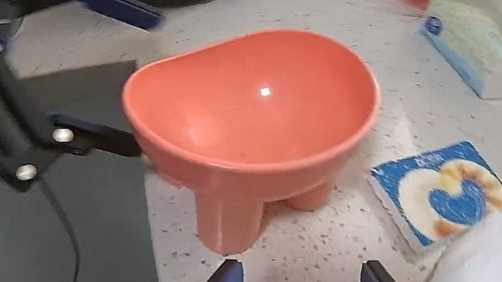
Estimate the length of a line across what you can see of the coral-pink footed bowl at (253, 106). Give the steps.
Real size ≈ 12.3 cm
Opposite edges: (216, 44), (315, 209)
Size in the image = √((315 - 216)² + (209 - 44)²) = 192 px
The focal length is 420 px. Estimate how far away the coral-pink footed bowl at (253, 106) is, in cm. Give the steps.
Distance from the camera = focal length × real size / size in the image = 420 × 12.3 / 192 = 26.9 cm
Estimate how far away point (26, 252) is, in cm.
52.6
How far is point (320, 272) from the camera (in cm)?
24.0
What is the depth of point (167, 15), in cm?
40.5
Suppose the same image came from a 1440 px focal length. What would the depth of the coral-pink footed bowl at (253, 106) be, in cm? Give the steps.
Distance from the camera = focal length × real size / size in the image = 1440 × 12.3 / 192 = 92.2 cm
